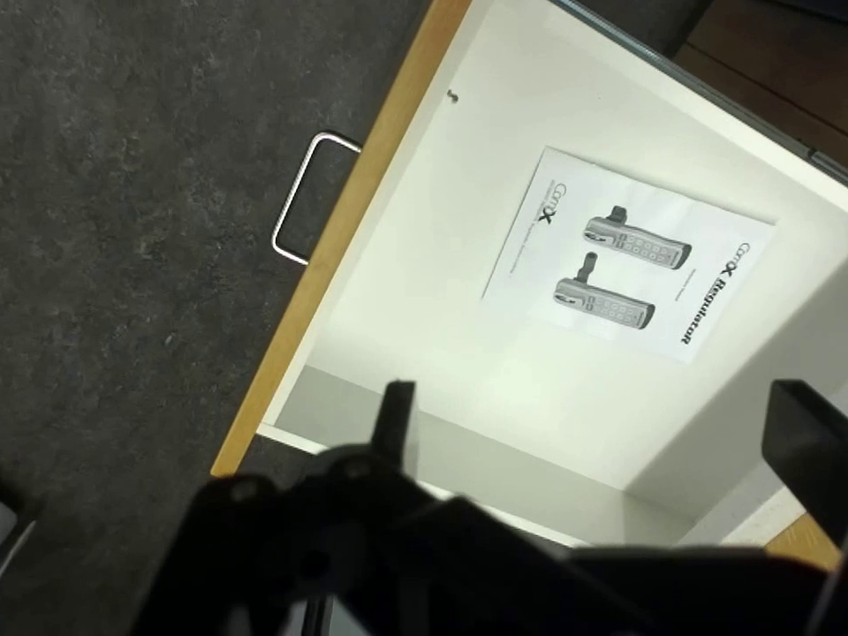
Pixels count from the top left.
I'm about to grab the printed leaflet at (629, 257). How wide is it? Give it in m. ~0.196 meters.
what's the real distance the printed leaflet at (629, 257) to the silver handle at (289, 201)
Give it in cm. ~88.5 centimeters.
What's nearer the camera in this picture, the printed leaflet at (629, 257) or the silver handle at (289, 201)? The printed leaflet.
